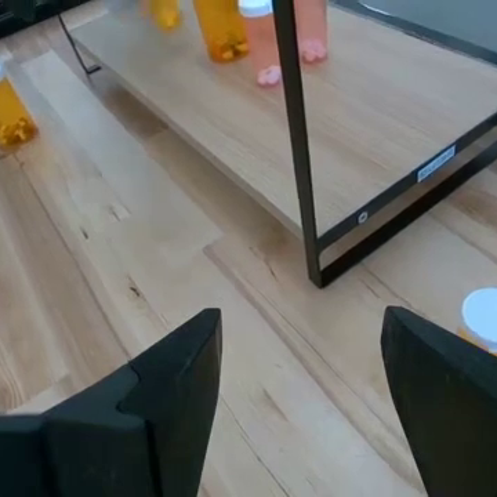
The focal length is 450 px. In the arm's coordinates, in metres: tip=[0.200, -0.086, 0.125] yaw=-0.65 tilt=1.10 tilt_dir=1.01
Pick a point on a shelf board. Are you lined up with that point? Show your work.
Shelf board: pixel (402, 94)
Where the gripper would land if it went straight down: (338, 481)
Gap right in the picture: about 0.074 m
Gap up in the picture: about 0.232 m
Picture right, in the arm's axes = (cos(yaw), sin(yaw)) = (cos(-0.65), sin(-0.65)) = (0.796, -0.605)
Picture up, in the arm's axes = (-sin(yaw), cos(yaw)) = (0.605, 0.796)
Move = gap right * picture right + gap up * picture up = 0.074 * (0.796, -0.605) + 0.232 * (0.605, 0.796) = (0.199, 0.140) m
New position = tip + move = (0.200, -0.086) + (0.199, 0.140) = (0.399, 0.054) m
Length of the move = sqrt(0.199^2 + 0.140^2) = 0.243 m
Lined up (within 0.02 m)? 0.243 >= 0.02, so no
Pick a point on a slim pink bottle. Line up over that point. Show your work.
Slim pink bottle: pixel (258, 33)
Where the gripper would land if it went straight down: (338, 481)
Gap right in the picture: about -0.020 m
Gap up in the picture: about 0.270 m
Picture right, in the arm's axes = (cos(yaw), sin(yaw)) = (cos(-0.65), sin(-0.65)) = (0.796, -0.605)
Picture up, in the arm's axes = (-sin(yaw), cos(yaw)) = (0.605, 0.796)
Move = gap right * picture right + gap up * picture up = -0.020 * (0.796, -0.605) + 0.270 * (0.605, 0.796) = (0.147, 0.227) m
New position = tip + move = (0.200, -0.086) + (0.147, 0.227) = (0.347, 0.141) m
Length of the move = sqrt(0.147^2 + 0.227^2) = 0.270 m
Lined up before the move (within 0.02 m)? 0.270 >= 0.02, so no
